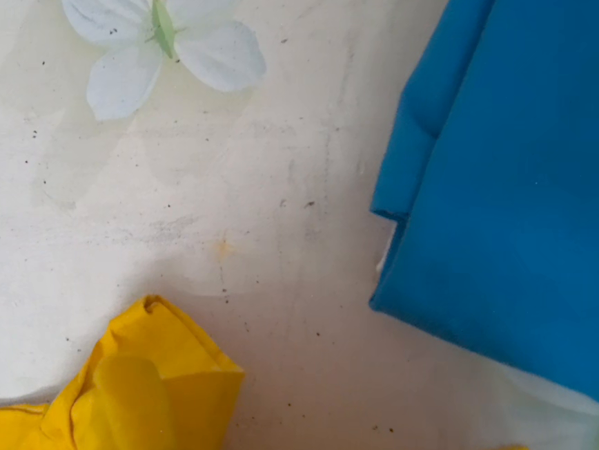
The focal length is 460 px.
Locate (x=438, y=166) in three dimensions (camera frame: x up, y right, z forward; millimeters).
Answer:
(18, 42, 176)

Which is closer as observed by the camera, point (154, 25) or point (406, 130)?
point (406, 130)

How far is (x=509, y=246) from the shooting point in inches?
6.98

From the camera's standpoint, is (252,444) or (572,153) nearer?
(572,153)

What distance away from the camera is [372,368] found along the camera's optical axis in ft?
0.71

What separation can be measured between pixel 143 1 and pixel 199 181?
8.9 cm

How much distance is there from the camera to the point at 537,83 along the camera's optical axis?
0.581 ft

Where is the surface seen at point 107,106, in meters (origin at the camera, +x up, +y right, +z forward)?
(0.055, -0.094, 0.215)

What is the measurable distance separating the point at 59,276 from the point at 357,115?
15.7 centimetres

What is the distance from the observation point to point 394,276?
0.598ft

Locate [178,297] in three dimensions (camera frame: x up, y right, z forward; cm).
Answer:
(-3.3, -5.7, 21.4)

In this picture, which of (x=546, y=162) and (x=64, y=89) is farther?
(x=64, y=89)

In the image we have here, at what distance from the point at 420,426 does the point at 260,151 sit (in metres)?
0.13

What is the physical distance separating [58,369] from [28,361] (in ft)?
0.06

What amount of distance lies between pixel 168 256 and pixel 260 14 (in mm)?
113

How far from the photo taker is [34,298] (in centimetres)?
21.1

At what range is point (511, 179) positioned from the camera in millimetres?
177

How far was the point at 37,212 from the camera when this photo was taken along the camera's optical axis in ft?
0.69

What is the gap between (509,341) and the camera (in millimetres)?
182

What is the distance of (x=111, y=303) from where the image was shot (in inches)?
8.35

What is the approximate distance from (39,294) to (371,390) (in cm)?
16.1
